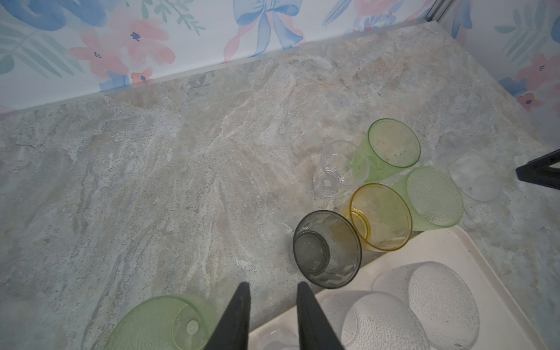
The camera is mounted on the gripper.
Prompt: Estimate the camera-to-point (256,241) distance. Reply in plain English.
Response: Around 27.9cm.

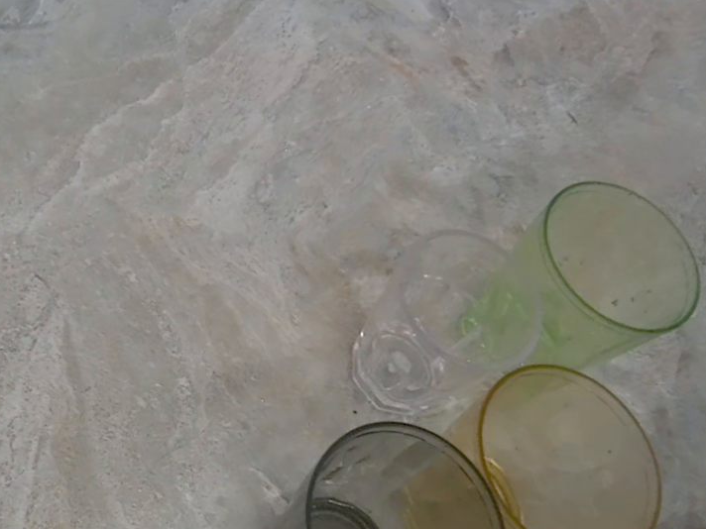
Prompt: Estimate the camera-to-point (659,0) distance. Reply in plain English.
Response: Around 62.2cm.

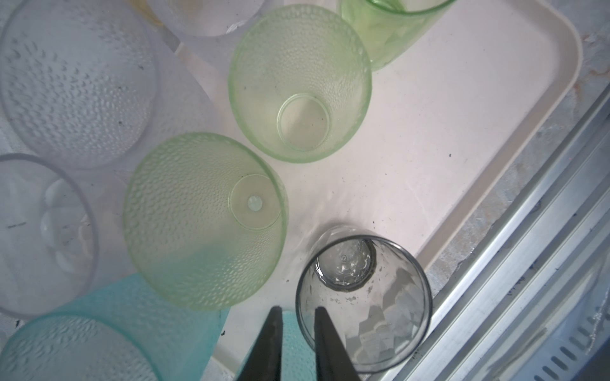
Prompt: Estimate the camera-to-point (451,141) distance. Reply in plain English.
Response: Around 18.2cm.

